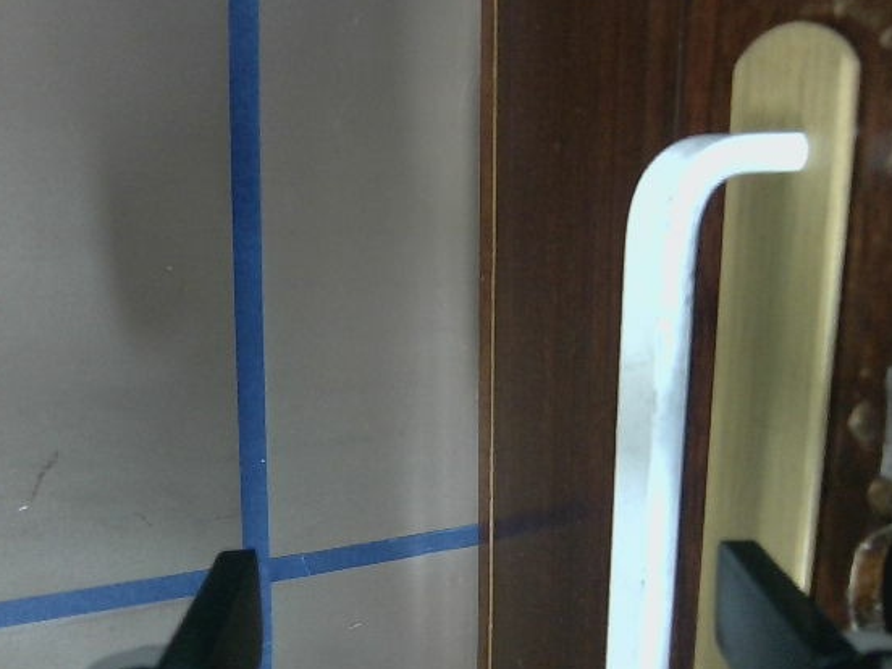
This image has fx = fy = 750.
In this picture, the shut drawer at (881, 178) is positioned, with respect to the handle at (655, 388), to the right.
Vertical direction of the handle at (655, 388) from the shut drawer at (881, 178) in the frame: down
